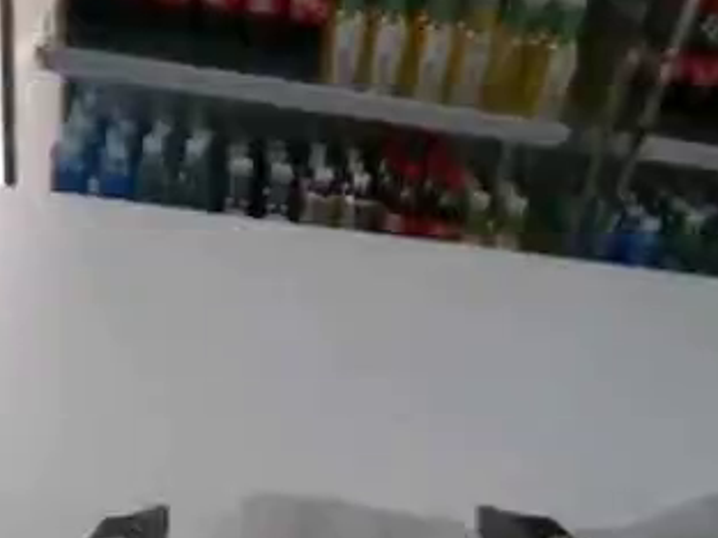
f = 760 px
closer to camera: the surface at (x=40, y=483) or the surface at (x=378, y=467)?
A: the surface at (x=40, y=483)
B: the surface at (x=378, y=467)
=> A
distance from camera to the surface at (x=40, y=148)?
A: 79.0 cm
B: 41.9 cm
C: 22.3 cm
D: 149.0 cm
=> D
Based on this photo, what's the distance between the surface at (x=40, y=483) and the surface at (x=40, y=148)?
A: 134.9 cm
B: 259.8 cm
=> A
